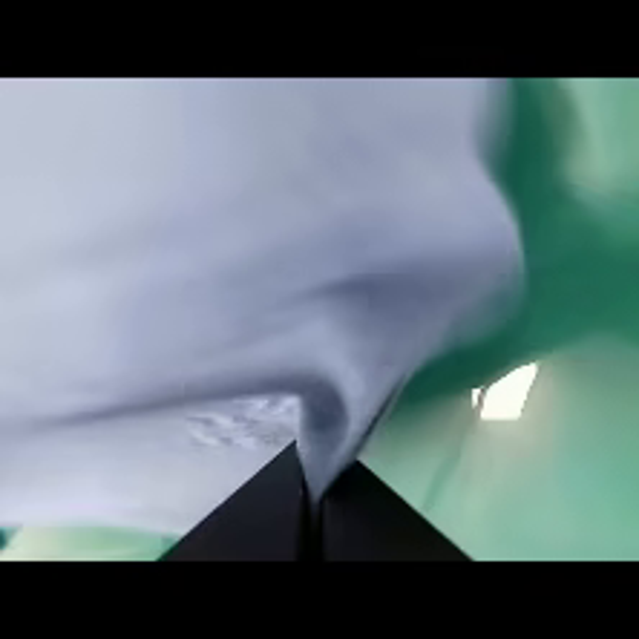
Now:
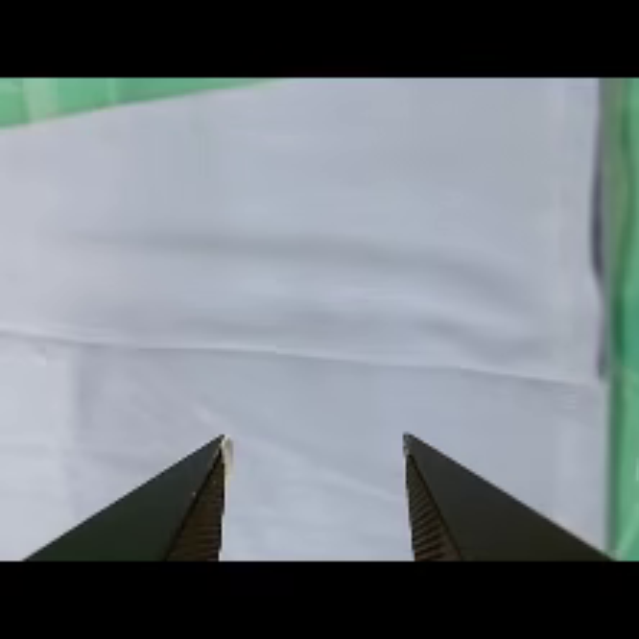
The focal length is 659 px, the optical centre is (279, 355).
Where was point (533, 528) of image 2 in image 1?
on the gripper
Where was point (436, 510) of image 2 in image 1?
on the gripper
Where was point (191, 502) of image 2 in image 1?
on the gripper
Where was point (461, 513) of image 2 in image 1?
on the gripper
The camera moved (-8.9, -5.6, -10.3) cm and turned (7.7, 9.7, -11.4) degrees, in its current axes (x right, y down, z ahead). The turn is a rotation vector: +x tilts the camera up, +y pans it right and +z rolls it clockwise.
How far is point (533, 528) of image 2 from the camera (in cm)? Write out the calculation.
Same point in image 1: it moves with the camera, so can't triangulate
Depth ≈ 11.2 cm
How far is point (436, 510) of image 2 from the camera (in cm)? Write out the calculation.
Same point in image 1: it moves with the camera, so can't triangulate
Depth ≈ 13.4 cm
